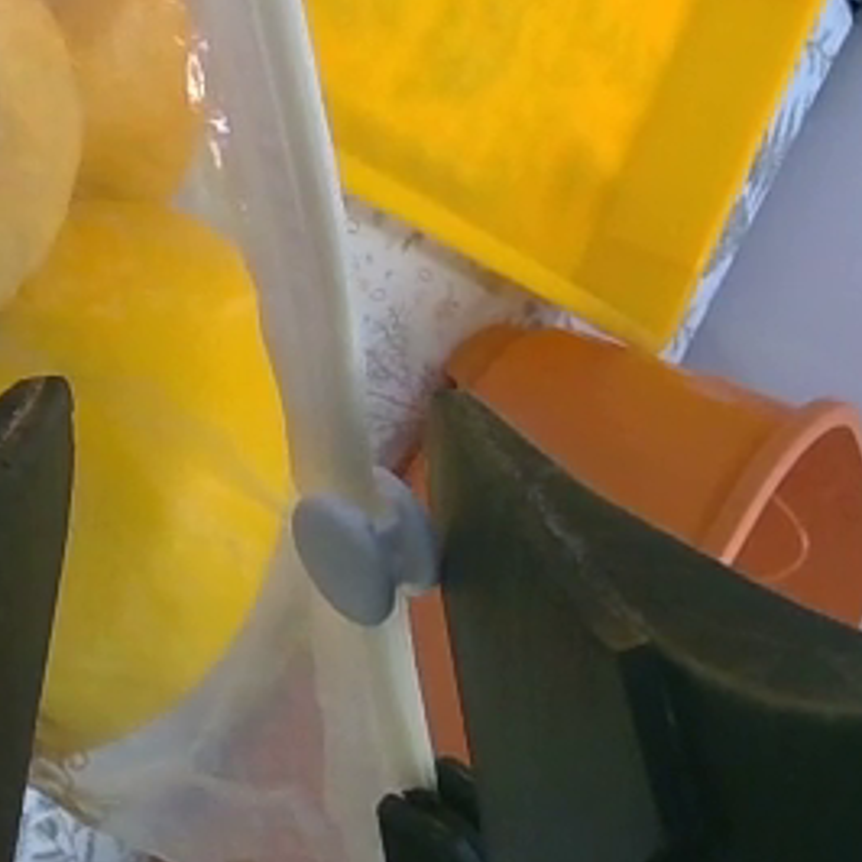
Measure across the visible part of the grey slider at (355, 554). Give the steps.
Real span ≈ 1.5 cm
Opposite edges: (313, 576), (429, 518)
Span in pixels = √((429 − 313)² + (576 − 518)²) = 130 px
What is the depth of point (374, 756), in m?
0.155
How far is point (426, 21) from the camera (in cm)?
51.8
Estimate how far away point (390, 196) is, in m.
0.437
